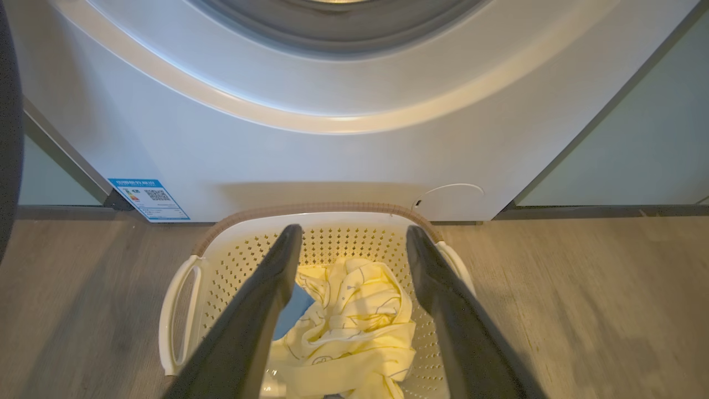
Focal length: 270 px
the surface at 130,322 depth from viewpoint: 14.7 inches
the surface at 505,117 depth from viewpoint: 11.5 inches
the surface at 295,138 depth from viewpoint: 11.8 inches
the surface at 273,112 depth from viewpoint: 11.1 inches
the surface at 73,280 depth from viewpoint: 15.8 inches
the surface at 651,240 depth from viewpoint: 21.4 inches
